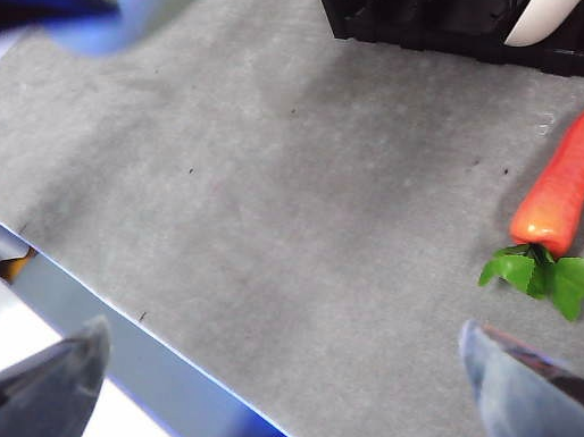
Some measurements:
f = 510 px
Exercise: find the lateral displacement from the fingertips to the carrot at pixel <547, 218>. A rough figure will do. Tell me briefly. -> It comes to 17cm right.
What forward advance puts the fingertips level with the carrot at pixel <547, 218>? A rough figure will do. Tell me briefly. -> Something like 20cm.
